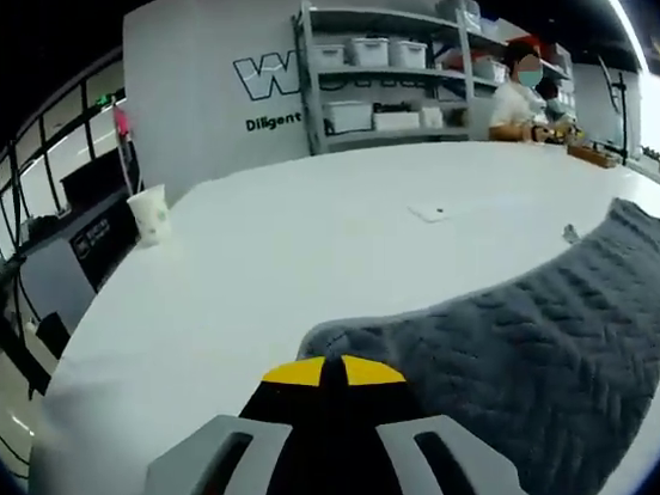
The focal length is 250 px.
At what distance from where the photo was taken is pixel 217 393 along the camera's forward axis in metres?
0.128

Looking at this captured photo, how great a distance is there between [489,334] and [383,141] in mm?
2533

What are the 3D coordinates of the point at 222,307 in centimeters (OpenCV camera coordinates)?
(-9.3, 5.2, 20.2)

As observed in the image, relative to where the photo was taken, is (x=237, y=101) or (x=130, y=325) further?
(x=237, y=101)

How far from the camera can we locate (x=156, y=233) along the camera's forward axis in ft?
1.132

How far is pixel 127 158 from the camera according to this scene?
1599mm

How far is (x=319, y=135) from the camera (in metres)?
1.848

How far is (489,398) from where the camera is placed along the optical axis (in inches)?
3.43

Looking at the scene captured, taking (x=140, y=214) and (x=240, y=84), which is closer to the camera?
(x=140, y=214)

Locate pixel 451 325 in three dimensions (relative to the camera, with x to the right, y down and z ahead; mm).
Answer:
(72, 47, 134)

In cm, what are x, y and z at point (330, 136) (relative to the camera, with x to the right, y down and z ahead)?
(0.4, -90.1, 193.4)

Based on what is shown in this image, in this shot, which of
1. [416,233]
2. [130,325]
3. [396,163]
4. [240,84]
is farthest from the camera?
[240,84]

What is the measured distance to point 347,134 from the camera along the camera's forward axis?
194.4 cm

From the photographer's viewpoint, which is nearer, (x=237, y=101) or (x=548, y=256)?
(x=548, y=256)

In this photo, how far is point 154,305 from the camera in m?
0.212

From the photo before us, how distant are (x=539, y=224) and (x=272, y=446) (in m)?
0.360

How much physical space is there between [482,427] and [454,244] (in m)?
0.192

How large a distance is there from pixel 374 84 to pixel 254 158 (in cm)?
147.0

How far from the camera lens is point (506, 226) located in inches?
10.05

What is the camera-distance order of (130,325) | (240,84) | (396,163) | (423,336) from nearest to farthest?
(423,336) < (130,325) < (396,163) < (240,84)

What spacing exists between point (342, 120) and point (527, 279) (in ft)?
6.994

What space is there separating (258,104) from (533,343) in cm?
253.0

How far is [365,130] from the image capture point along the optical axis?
6.635 ft
